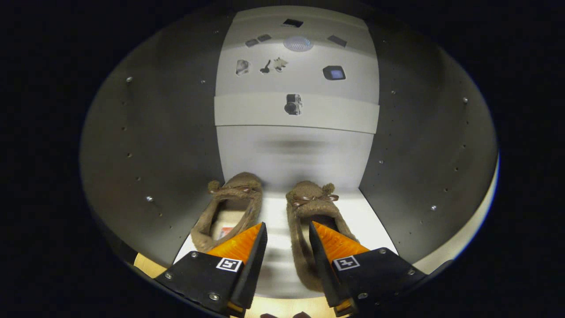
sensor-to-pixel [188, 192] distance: 192 mm
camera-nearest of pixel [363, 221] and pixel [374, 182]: pixel [363, 221]
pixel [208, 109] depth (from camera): 229 mm
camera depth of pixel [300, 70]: 216 mm
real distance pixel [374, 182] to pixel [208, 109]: 368 mm
